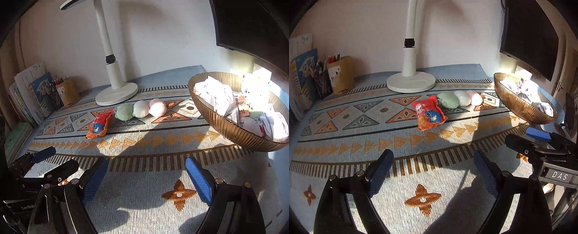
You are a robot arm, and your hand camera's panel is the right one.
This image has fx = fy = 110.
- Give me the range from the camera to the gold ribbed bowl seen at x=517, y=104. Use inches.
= 8.1
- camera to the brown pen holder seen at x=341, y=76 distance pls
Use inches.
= 9.4
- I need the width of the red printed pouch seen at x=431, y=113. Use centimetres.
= 4.7
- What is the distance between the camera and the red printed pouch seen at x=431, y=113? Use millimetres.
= 195
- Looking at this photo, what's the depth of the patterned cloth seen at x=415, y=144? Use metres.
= 0.169
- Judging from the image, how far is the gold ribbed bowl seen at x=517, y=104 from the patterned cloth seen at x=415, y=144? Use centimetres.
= 24.2
